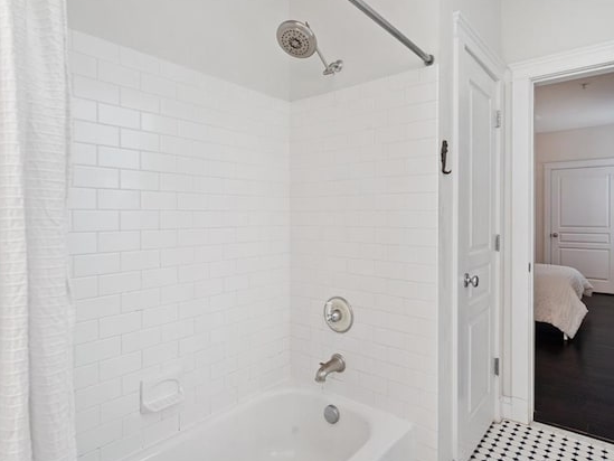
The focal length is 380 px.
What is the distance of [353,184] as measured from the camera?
2.01 meters

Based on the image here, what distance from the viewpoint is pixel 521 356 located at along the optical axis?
242 cm

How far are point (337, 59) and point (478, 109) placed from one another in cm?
84

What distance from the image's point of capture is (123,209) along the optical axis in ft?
5.04

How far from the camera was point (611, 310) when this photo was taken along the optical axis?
5070 mm

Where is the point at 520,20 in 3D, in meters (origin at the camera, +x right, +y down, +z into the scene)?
(1.37, -1.34, 2.39)

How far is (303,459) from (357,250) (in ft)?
3.71

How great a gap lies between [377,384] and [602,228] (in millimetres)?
6037

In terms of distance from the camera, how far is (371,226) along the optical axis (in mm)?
1946

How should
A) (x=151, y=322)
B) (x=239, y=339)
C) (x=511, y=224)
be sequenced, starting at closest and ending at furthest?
(x=151, y=322), (x=239, y=339), (x=511, y=224)

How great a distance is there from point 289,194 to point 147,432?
4.56 feet

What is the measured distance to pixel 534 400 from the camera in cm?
260

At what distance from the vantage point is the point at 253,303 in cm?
210

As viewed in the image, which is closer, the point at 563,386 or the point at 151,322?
the point at 151,322

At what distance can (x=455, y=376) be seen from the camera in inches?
72.5

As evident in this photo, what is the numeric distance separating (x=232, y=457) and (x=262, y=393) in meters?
0.34

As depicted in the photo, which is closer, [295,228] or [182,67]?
[182,67]

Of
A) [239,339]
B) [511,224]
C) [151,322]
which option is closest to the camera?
[151,322]

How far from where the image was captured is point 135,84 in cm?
157

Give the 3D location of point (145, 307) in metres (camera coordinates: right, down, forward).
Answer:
(-0.67, 0.32, 1.62)

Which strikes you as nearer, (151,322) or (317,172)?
(151,322)

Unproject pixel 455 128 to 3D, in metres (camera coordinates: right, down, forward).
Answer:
(0.72, -0.50, 1.82)

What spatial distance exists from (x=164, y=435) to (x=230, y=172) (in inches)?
48.9
